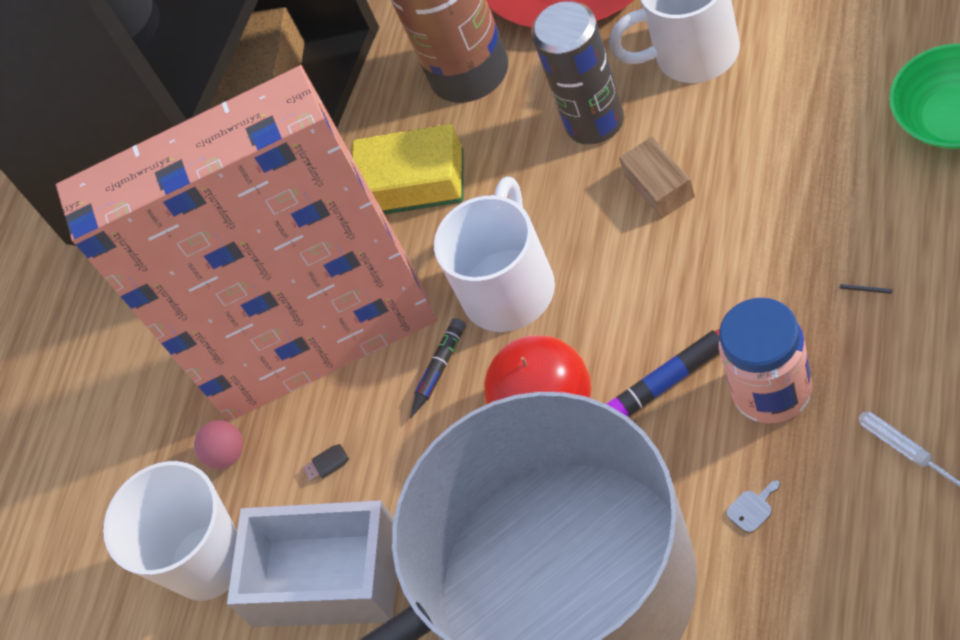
The sponge @ (412, 168) lies at roughly 1.40 metres from the camera.
The spot at pixel (425, 616) lies at roughly 1.11 metres from the camera.
The cup @ (172, 529) lies at roughly 1.30 metres from the camera.
The marker @ (667, 374) lies at roughly 1.26 metres from the camera.
The spot at pixel (176, 155) lies at roughly 1.15 metres from the camera.
The spot at pixel (271, 287) lies at roughly 1.25 metres from the camera.
The straight-line distance between the sponge @ (412, 168) and the marker @ (667, 374) is 0.30 metres.
